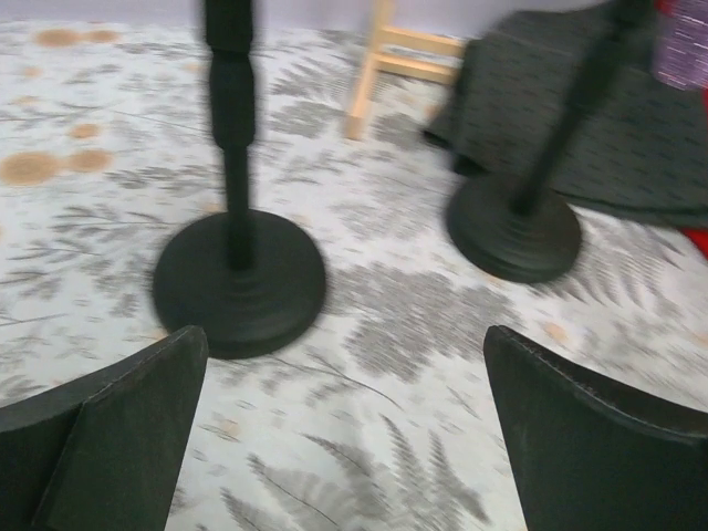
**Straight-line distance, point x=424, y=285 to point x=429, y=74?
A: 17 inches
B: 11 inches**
B

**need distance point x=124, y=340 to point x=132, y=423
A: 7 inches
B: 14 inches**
A

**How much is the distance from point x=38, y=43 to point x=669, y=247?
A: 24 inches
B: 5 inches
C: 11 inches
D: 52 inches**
A

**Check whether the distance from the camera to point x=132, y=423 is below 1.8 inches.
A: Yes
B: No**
B

